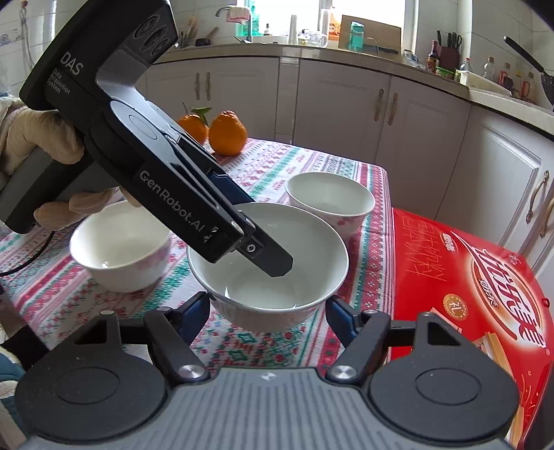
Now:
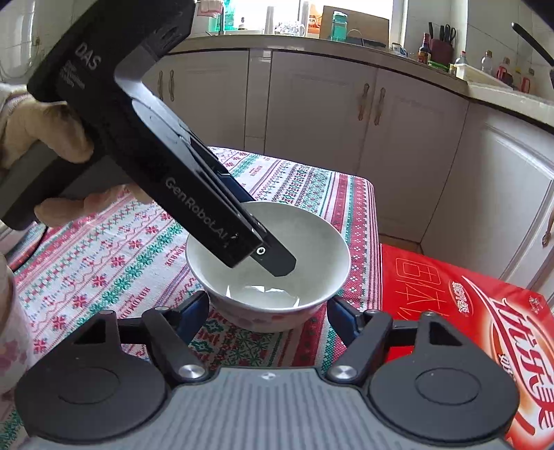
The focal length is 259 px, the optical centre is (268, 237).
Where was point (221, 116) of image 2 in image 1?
[254, 115]
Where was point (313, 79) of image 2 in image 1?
[336, 85]
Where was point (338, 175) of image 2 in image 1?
[360, 164]
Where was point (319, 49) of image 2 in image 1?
[339, 58]
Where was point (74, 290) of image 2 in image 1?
hidden
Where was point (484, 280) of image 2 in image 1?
[469, 237]
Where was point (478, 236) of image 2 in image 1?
[477, 220]
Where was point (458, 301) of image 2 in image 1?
[447, 245]
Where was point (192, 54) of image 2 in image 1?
[227, 59]
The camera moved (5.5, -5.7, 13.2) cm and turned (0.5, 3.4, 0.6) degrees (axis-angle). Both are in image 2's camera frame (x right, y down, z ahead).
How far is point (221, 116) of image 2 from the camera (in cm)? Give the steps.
In image 1: (254, 115)
Lens distortion: too large to triangulate
Depth by eye ≈ 94.3 cm
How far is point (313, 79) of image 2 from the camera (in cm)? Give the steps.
In image 1: (336, 85)
Lens distortion: too large to triangulate
Depth by eye ≈ 77.7 cm
